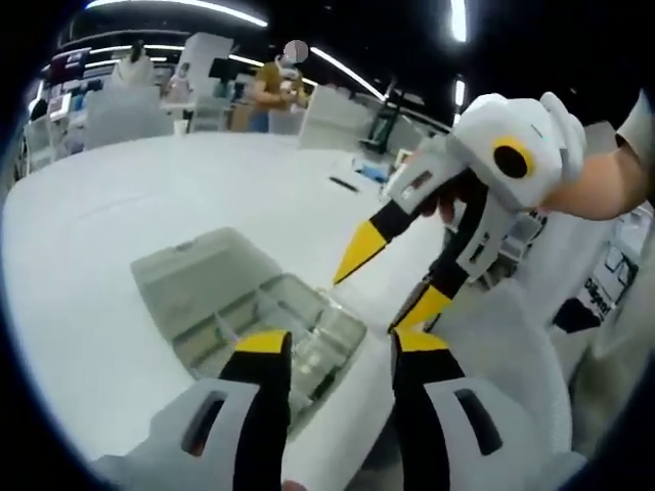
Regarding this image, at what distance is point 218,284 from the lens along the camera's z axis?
238 millimetres

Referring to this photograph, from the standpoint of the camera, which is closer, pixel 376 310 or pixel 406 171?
pixel 406 171

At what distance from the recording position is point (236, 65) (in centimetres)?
263.7

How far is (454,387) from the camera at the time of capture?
54 millimetres

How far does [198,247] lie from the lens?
245 millimetres

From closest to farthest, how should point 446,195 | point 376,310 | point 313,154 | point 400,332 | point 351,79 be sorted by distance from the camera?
1. point 400,332
2. point 446,195
3. point 376,310
4. point 313,154
5. point 351,79

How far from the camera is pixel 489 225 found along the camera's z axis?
0.419 feet

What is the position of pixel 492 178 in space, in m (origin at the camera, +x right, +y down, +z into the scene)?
(0.102, -0.039, 0.112)

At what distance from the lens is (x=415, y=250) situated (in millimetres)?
529

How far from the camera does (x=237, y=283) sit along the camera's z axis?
251 millimetres

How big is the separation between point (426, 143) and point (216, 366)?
0.276 m

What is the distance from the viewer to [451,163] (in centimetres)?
13.3

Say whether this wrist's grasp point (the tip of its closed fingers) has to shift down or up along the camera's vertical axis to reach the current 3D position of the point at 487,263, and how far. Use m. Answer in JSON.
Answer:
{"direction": "up", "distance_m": 0.033}

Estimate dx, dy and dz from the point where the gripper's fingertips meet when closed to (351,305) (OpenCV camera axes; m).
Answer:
(0.024, 0.047, 0.182)

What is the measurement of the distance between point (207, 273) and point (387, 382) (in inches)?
10.34

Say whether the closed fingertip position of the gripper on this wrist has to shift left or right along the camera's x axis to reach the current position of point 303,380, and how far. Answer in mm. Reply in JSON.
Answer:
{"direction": "left", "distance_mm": 32}

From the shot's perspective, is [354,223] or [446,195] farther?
[354,223]

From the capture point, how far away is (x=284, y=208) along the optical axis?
478mm

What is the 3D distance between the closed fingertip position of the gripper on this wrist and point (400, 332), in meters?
0.042

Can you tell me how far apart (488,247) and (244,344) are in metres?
0.162

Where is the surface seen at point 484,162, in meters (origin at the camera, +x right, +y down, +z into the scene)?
(0.091, -0.047, 0.106)

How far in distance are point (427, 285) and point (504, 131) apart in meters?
0.109

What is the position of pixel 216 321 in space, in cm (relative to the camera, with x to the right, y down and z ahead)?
(-11.2, 7.7, 16.9)

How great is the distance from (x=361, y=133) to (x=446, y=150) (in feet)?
5.679

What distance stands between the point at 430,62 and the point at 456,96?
95.9 cm

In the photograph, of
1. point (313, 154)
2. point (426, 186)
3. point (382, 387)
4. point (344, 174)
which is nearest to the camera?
point (426, 186)

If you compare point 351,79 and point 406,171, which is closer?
point 406,171
